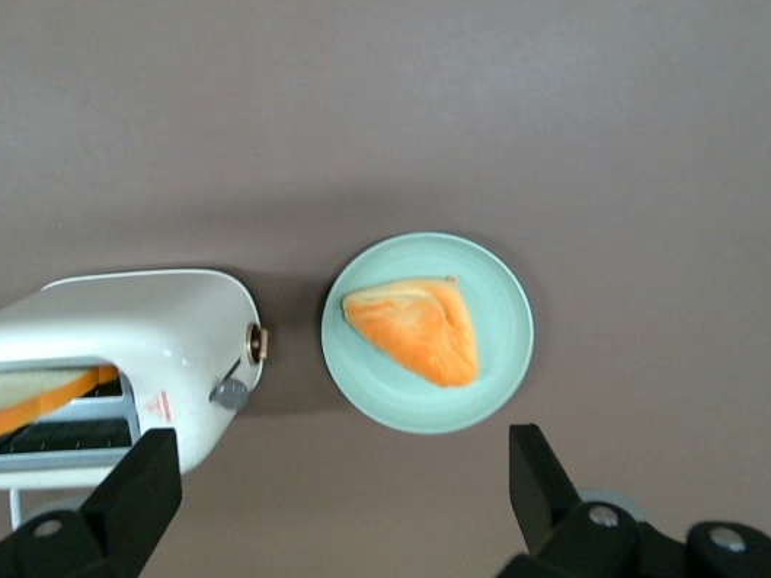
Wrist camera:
If the green plate seen at [396, 396] were set centered on the bread slice seen at [415, 319], would some of the bread slice seen at [415, 319] still show around it when seen from above?

no

If the bread slice seen at [415, 319] were set centered on the green plate seen at [396, 396], would some of the green plate seen at [396, 396] still show around it when seen from above?

yes

